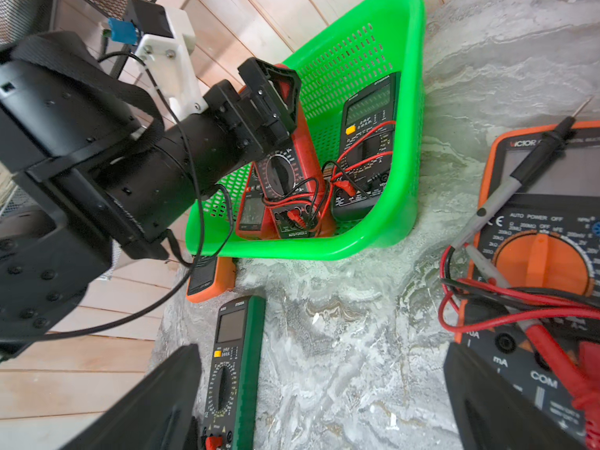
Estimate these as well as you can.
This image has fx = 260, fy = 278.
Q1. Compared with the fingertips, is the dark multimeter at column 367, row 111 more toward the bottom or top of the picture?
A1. top

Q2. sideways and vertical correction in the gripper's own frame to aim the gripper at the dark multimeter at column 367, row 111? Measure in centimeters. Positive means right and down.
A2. 4.8, -4.5

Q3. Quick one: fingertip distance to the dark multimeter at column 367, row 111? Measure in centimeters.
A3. 27.5

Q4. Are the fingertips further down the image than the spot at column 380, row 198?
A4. yes

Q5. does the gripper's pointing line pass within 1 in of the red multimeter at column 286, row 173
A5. no

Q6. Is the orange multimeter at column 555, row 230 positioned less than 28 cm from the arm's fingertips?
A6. yes

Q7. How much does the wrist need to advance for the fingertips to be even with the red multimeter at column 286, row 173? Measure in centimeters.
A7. 22.6

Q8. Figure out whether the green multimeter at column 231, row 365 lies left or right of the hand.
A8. left

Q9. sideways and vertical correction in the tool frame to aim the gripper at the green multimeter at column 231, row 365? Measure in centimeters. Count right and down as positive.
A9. -12.2, 23.4

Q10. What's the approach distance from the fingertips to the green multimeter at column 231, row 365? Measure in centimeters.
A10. 16.0

